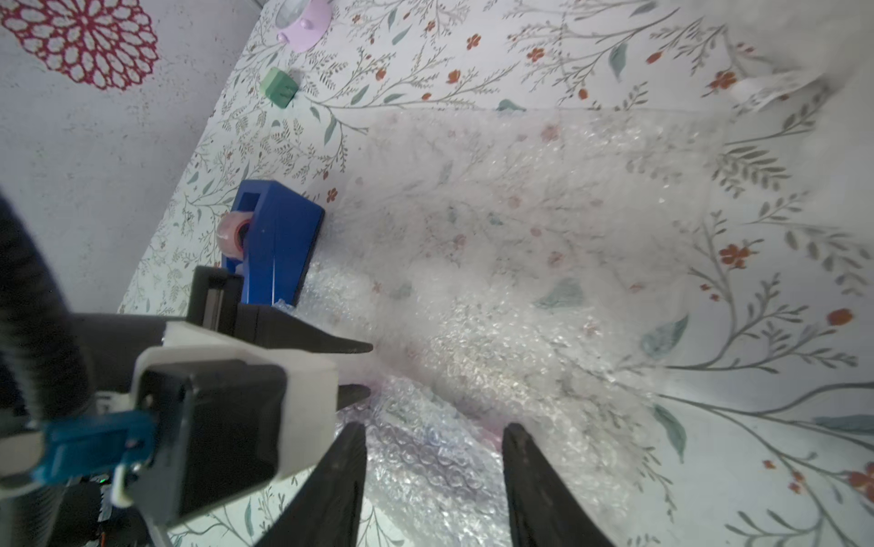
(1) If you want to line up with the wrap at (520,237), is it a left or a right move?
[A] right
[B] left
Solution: [A] right
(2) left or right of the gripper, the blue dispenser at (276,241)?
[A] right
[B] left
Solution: [B] left
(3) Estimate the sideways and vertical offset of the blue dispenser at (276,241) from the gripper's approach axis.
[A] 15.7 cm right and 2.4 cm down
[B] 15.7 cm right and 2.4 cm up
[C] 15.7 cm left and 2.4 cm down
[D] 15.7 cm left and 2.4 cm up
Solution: [C] 15.7 cm left and 2.4 cm down
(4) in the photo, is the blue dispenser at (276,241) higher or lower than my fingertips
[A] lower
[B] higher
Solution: [B] higher
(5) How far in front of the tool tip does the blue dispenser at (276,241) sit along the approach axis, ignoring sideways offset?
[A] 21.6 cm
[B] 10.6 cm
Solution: [A] 21.6 cm
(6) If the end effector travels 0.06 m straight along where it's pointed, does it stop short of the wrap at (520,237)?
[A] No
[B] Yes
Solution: [B] Yes
